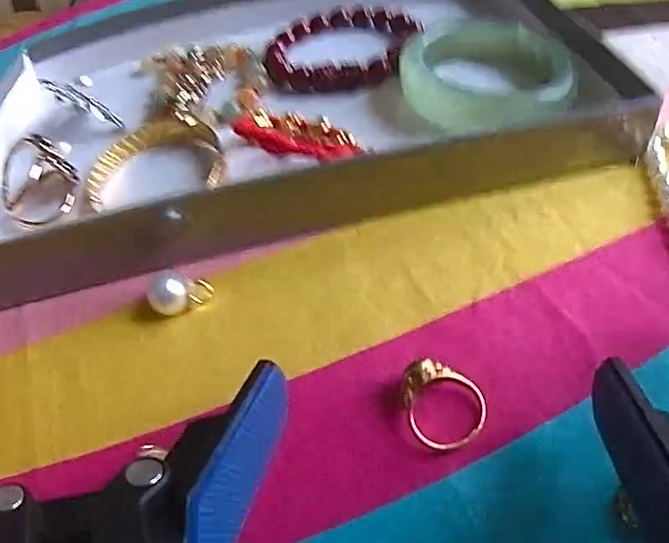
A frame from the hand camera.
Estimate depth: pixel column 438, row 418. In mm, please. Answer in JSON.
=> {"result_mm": 133}
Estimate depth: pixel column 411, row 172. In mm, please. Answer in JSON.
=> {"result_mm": 163}
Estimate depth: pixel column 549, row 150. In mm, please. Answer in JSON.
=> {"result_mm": 167}
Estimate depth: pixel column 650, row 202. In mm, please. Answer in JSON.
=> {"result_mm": 170}
